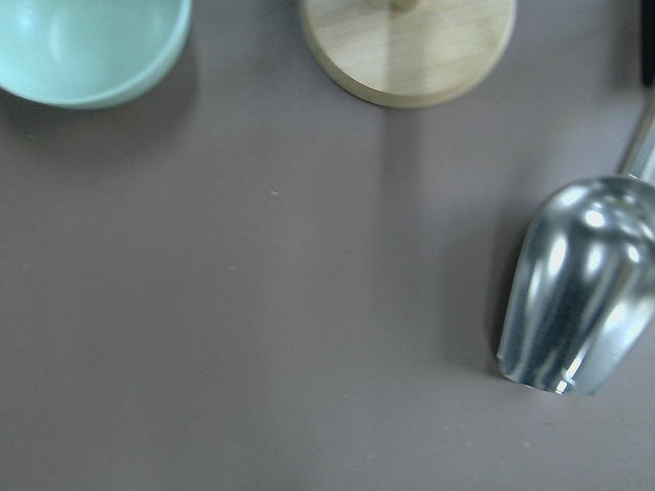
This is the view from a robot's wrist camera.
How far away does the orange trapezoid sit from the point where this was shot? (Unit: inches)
I don't see any orange trapezoid in this image.

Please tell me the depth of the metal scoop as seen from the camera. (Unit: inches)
11.3 inches

